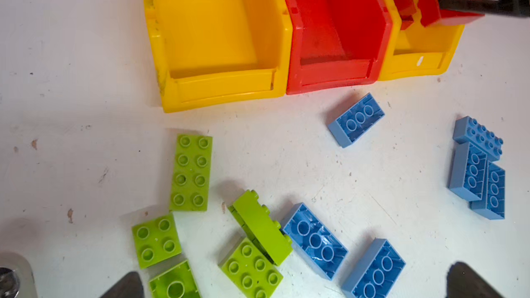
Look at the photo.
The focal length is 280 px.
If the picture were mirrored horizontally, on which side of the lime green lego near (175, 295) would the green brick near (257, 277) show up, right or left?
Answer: left
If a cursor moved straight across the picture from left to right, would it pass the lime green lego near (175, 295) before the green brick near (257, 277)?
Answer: yes
